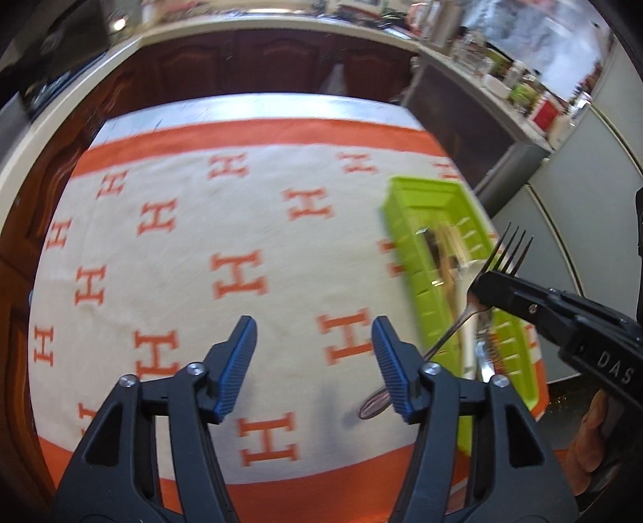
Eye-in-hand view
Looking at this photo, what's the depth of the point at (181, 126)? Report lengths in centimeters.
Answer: 31.5 cm.
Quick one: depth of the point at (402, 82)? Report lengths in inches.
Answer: 33.8 in.
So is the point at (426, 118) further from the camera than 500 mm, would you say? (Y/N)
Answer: Y.
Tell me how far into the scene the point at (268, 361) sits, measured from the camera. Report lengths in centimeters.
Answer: 18.8 cm.
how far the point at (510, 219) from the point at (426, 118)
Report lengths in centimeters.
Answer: 51.9 cm.
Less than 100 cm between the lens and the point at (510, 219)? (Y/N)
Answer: Y.
